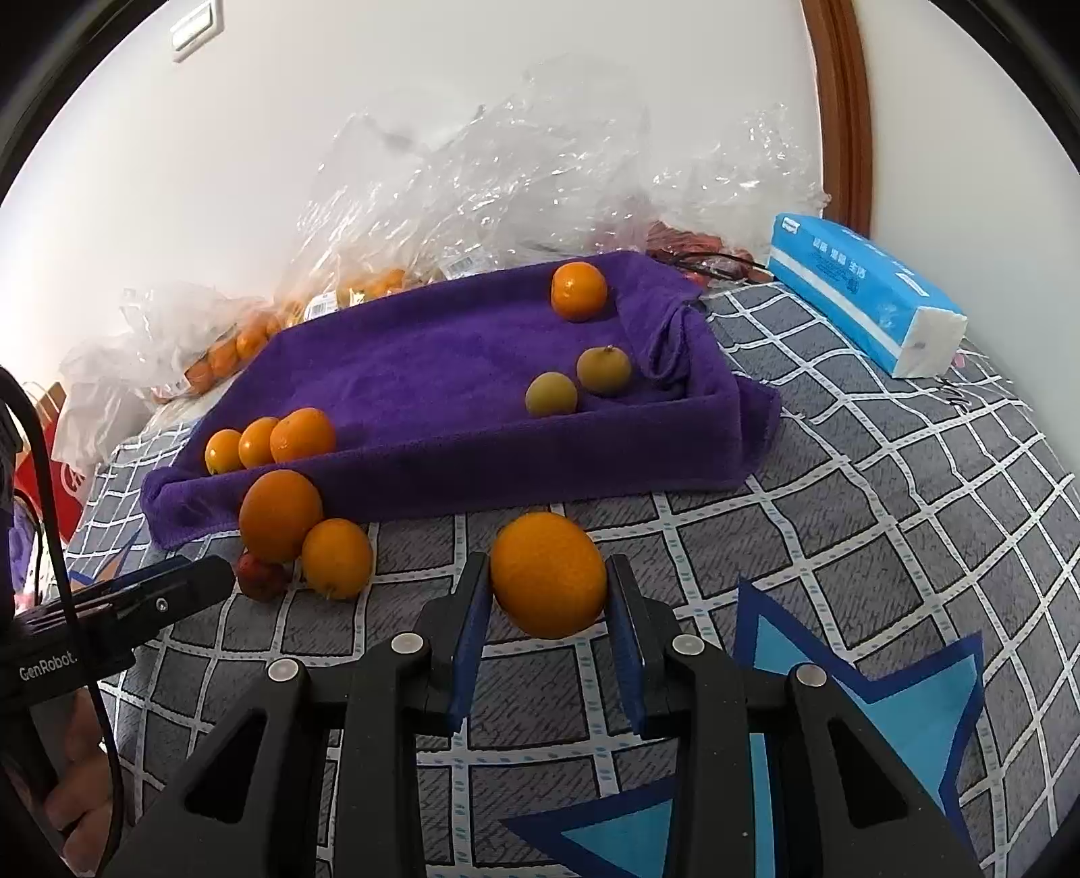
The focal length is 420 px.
If the camera photo were rotated 180 degrees, which side of the blue tissue pack would the red fruit at <264, 580> appear on: left or right?
Answer:
Right
Judging sizes from this photo as if everything were the same distance away, would you underestimate or overestimate the size of the blue tissue pack relative to the orange at <549, 577>?
Answer:
Underestimate
To bring the red fruit at <264, 580> into the middle of the view after focusing on the blue tissue pack, should I tell the operator to pan left or right?
Answer:
Left
If the arm drove the camera straight at either of the blue tissue pack or the orange at <549, 577> at the same speed, which would leave more time to stop before impact?
Answer:
The blue tissue pack
